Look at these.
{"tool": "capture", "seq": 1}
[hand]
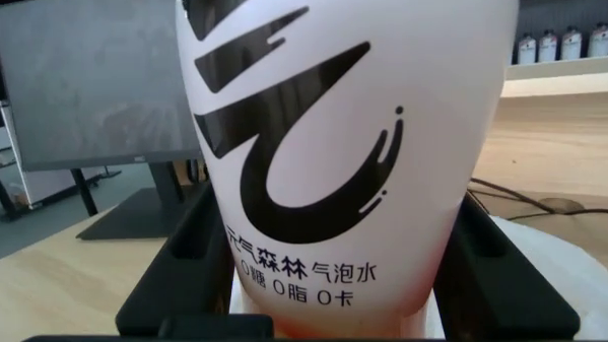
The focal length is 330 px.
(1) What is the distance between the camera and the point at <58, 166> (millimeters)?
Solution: 558 mm
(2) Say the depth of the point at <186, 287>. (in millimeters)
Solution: 73 mm
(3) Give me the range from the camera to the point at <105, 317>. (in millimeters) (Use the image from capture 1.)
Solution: 349 mm
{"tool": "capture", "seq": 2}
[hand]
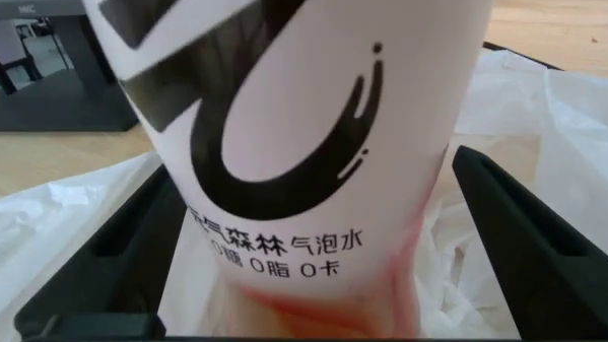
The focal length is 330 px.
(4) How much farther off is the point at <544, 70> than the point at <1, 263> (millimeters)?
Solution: 88 mm
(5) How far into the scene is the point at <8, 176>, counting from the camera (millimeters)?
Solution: 283 mm
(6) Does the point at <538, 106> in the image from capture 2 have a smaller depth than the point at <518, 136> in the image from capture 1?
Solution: yes
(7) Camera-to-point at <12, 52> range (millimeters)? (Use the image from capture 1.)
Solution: 531 mm
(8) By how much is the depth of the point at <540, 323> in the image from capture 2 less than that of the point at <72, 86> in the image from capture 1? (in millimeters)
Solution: 447 mm
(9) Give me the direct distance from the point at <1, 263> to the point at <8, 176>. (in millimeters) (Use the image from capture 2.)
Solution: 125 mm
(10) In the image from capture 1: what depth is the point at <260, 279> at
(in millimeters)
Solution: 82 mm
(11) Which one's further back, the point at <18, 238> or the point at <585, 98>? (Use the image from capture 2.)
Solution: the point at <585, 98>
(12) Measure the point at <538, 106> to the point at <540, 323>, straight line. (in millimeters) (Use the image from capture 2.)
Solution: 256 mm
